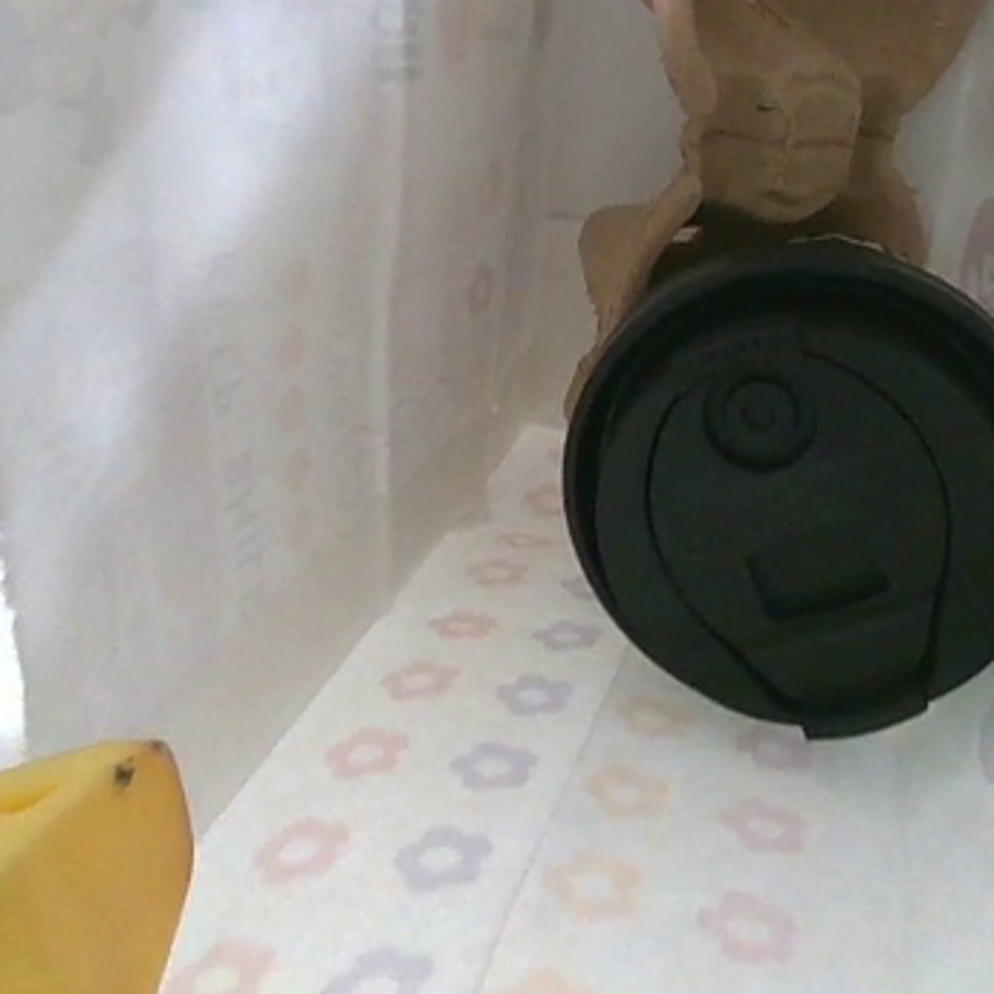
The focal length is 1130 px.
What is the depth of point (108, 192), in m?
0.13
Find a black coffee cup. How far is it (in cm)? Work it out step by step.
Position in the image: (816, 504)
Edges: (711, 695), (923, 271)
Size in the image = sqrt((923 - 711)^2 + (695 - 271)^2) = 474 px
Real size: about 8.1 cm
Depth = focal length * real size / size in the image = 1130 * 8.1 / 474 = 19.3 cm
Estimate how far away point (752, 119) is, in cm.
24.1
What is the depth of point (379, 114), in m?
0.19
